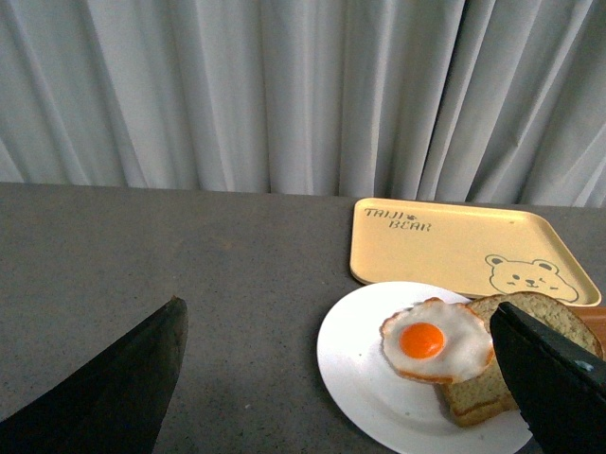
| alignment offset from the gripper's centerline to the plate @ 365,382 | 2.0 inches to the right / 9.1 inches down |
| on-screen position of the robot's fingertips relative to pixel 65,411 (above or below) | above |
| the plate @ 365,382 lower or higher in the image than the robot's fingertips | lower |
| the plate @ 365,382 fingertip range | 11.2 inches |
